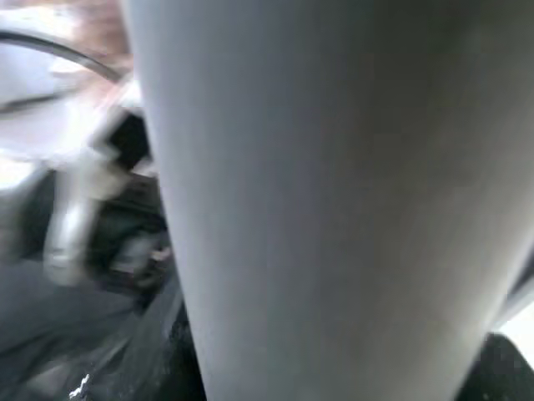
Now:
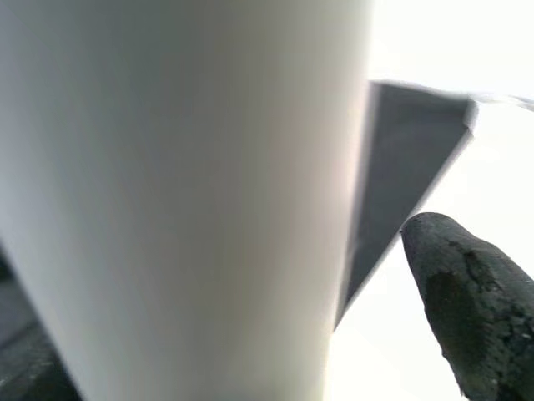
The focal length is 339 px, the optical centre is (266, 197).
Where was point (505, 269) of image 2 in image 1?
out of view
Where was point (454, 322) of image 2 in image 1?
out of view
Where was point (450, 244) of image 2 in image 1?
out of view
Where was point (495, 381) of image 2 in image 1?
out of view
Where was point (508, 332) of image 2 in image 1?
out of view
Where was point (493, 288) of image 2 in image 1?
out of view
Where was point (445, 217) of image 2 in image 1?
out of view
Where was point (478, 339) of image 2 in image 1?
out of view
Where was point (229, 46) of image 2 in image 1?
out of view
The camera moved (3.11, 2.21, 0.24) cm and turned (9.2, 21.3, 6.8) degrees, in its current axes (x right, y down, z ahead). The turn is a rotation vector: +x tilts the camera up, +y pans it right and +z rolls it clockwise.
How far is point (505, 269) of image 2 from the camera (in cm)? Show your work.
Same point in image 1: out of view, so can't triangulate
Estimated depth ~ 6.5 cm
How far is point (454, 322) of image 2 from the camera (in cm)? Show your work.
Same point in image 1: out of view, so can't triangulate
Estimated depth ~ 6.9 cm
